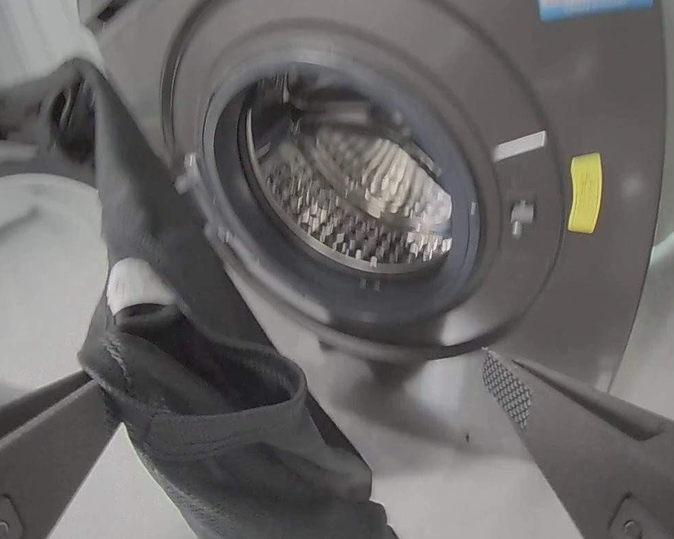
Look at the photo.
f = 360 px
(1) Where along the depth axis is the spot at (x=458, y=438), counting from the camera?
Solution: 52.9 centimeters
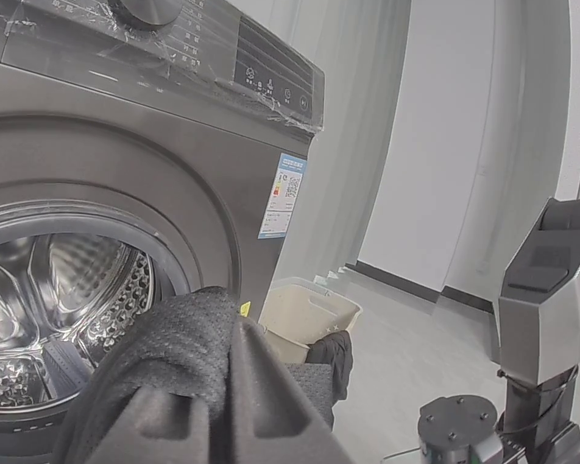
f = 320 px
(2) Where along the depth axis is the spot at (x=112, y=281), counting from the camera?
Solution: 57.6 centimeters
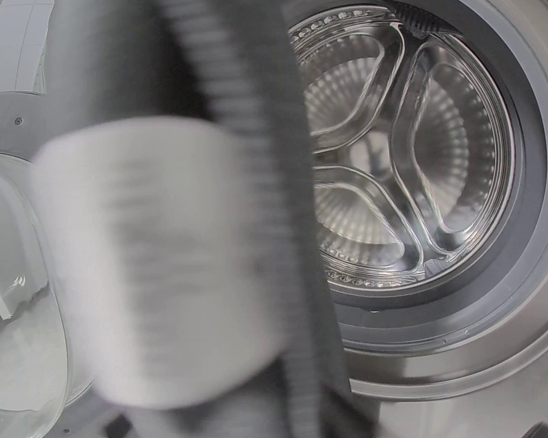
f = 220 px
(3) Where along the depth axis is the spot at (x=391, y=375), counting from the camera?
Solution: 16.7 centimeters
